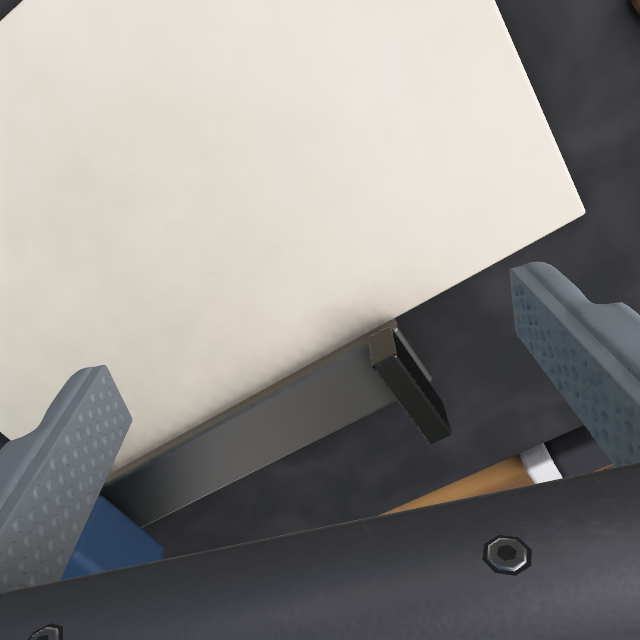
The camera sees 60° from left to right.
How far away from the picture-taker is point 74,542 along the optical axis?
120 mm

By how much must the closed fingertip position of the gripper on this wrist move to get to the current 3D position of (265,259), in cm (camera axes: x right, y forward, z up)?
(-2.6, 13.7, 3.9)

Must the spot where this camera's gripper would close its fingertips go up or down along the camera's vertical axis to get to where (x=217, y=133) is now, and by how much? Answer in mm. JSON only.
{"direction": "up", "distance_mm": 95}

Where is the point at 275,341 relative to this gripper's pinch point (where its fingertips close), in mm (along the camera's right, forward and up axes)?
(-23, 162, -5)

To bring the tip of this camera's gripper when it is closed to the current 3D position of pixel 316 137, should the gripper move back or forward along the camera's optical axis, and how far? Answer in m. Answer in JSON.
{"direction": "forward", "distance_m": 0.106}

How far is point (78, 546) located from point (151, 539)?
5.6 centimetres

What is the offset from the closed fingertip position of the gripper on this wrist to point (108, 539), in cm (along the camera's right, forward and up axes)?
(-12.0, 16.8, -11.9)

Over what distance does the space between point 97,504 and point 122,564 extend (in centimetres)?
3.7

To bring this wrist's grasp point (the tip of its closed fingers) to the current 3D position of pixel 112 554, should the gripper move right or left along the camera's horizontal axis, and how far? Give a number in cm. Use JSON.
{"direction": "left", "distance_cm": 11.6}

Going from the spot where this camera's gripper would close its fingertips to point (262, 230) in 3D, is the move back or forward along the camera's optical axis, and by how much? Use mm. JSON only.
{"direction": "forward", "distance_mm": 129}

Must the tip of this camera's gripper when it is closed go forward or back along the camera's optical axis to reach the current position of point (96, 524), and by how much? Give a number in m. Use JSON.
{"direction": "forward", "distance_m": 0.166}

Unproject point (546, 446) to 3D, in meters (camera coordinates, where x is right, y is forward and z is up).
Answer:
(0.150, 0.365, -0.084)

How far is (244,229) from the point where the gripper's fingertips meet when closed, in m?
0.14

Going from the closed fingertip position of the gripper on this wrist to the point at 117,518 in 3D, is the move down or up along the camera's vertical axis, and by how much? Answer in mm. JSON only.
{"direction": "down", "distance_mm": 112}

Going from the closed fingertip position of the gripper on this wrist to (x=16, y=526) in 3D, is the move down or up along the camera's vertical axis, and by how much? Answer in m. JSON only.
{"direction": "down", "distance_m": 0.031}

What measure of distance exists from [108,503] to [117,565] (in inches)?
1.43

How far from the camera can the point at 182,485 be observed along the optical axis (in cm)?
35.5

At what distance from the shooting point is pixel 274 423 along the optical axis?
1.082ft

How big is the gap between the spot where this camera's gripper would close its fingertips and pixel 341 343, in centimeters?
16.4

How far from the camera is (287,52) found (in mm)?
240
